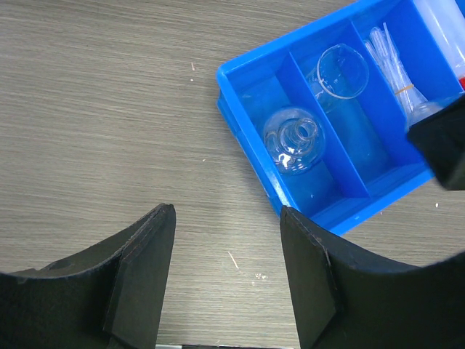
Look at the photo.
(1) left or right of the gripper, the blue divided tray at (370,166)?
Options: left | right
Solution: right
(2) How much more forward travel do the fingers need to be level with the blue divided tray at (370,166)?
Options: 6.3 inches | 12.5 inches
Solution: 6.3 inches
